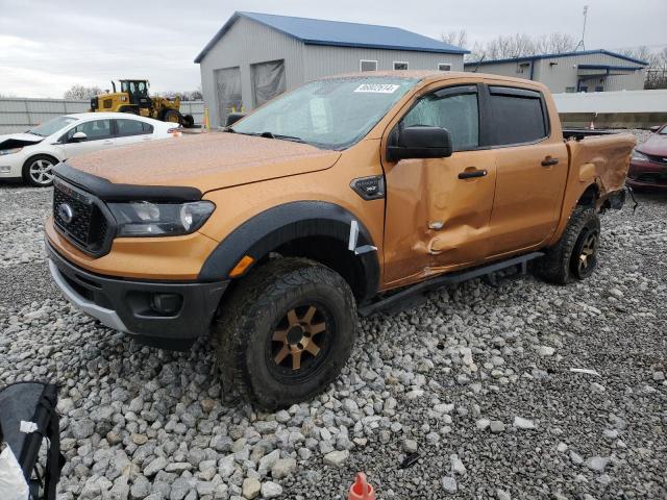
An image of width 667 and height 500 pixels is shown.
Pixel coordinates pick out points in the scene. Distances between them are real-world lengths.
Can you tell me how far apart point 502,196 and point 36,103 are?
2850 cm

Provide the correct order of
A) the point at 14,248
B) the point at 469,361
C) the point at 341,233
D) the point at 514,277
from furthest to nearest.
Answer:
the point at 14,248 > the point at 514,277 > the point at 469,361 > the point at 341,233

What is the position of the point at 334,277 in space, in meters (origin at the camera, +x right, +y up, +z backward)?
(0.00, -0.15, -2.81)

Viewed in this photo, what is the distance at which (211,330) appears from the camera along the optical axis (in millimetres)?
3146

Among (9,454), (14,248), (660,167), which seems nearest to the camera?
(9,454)

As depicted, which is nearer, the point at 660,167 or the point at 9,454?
the point at 9,454

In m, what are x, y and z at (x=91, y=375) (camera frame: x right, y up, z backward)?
(-1.52, -0.79, -3.19)

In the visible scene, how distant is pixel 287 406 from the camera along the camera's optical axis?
2834mm

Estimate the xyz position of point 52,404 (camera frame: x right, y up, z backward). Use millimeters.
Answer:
(-955, -526, -1730)

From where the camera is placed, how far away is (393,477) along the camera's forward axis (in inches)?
95.2

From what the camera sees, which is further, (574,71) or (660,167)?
(574,71)

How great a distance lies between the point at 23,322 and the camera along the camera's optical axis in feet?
13.0

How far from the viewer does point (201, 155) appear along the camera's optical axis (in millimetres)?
2801

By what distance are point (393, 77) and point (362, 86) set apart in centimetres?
22

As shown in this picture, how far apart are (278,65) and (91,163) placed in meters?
19.6

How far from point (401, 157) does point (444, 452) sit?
5.33ft

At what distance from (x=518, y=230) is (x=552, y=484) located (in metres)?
2.09

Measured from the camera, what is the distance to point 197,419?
280cm

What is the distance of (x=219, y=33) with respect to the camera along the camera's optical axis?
77.9 ft

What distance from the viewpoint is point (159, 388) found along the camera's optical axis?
9.95 ft

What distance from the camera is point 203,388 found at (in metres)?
3.04

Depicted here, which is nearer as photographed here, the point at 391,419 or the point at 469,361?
the point at 391,419

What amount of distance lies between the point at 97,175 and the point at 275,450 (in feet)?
5.43
